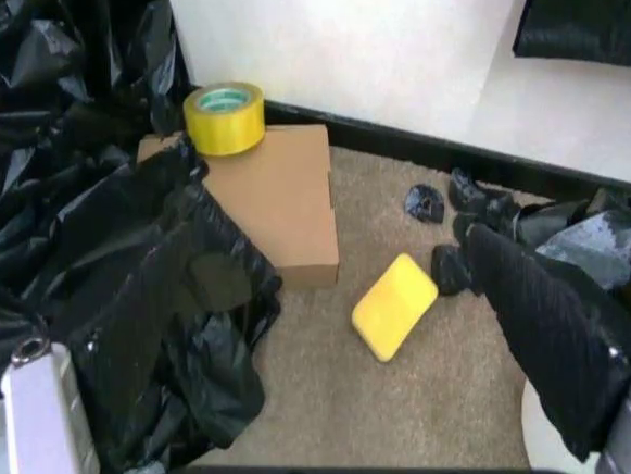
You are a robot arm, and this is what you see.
Input: Which one's nearer, point <70, 271> or point <496, 402>?
Output: point <70, 271>
Input: What's the camera depth reading for point <251, 126> (mm)? A rough figure will do.
Output: 513 mm
Input: Straight-line distance, point <57, 186> to point <137, 120> (mm)? A rough figure will do.
Output: 126 mm
